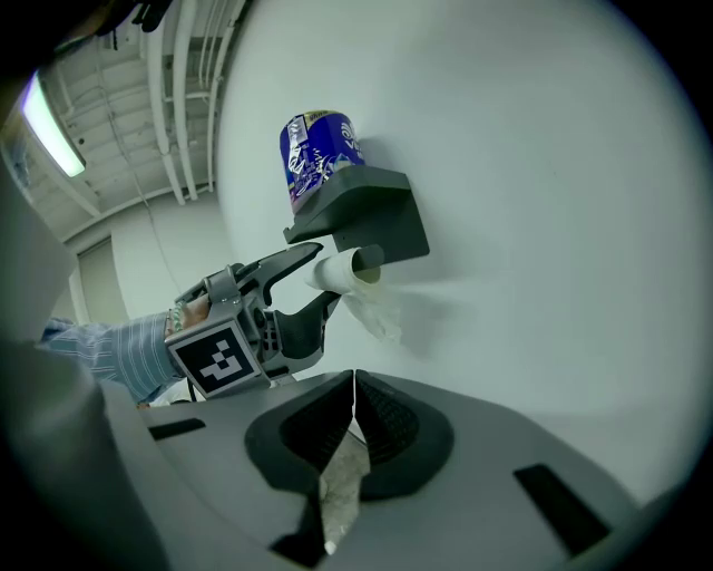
Q: Am I right that the surface at 273,203 is closer to the camera than the surface at 264,216, or not? Yes or no?
A: yes
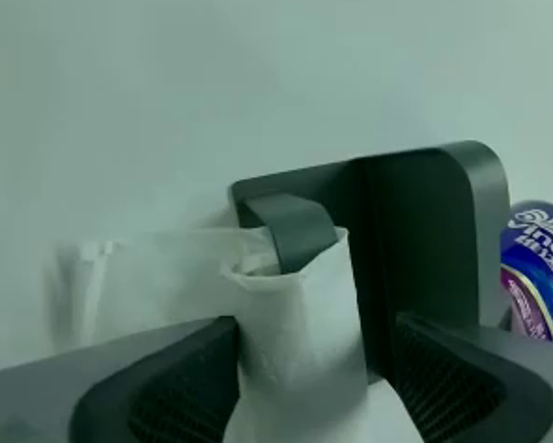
Q: Am I right that the surface at 70,98 is closer to the camera than the old roll seen at 297,322, or not? Yes or no?
A: no
